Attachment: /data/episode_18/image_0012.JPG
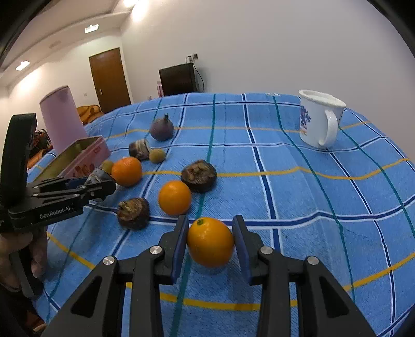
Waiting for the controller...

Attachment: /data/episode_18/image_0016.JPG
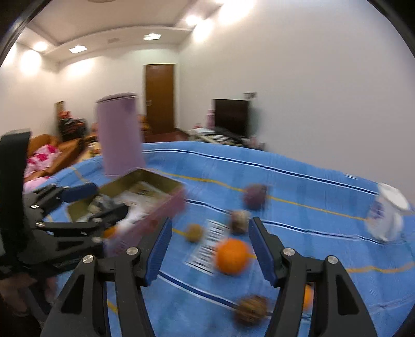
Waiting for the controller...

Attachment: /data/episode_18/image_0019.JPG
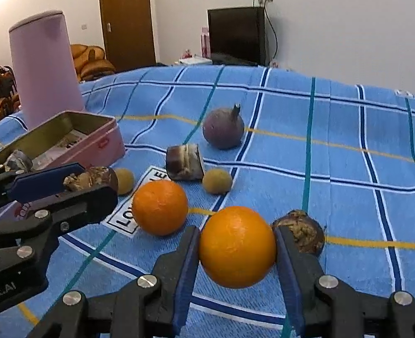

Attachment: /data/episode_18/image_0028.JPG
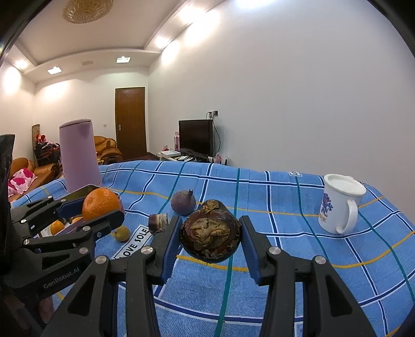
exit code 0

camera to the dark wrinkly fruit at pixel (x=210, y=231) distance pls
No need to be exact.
10cm

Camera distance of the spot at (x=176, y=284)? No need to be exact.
16cm

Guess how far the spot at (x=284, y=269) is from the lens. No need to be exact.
6cm

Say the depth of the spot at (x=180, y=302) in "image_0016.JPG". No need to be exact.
14cm

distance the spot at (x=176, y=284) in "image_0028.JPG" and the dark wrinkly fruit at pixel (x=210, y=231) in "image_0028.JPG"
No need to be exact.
12cm

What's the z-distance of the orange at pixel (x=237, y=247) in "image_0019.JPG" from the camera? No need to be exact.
10cm

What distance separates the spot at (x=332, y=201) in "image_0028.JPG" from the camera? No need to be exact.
22cm

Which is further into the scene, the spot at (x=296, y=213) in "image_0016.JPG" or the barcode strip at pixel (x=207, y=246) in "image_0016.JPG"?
the spot at (x=296, y=213) in "image_0016.JPG"

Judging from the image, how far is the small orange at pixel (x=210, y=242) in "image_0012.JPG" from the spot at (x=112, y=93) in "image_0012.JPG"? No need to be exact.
464cm

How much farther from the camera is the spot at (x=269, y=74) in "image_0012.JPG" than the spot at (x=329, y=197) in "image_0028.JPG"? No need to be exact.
80cm

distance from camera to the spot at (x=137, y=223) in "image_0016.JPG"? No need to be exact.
19cm

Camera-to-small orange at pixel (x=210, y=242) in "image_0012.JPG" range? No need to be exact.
9cm

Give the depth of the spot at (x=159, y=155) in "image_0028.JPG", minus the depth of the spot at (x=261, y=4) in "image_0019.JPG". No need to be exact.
94cm

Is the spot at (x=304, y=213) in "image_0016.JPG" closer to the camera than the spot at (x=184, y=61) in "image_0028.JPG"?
yes

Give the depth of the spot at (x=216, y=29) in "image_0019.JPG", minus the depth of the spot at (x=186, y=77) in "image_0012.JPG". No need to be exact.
45cm

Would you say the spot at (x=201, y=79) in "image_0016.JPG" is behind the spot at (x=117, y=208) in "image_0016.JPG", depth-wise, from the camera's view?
yes

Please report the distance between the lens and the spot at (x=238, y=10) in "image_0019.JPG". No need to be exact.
167cm

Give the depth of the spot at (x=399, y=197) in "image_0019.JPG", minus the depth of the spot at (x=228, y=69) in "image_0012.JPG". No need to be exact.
-108cm

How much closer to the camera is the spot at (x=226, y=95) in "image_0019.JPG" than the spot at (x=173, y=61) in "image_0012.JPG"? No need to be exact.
136cm

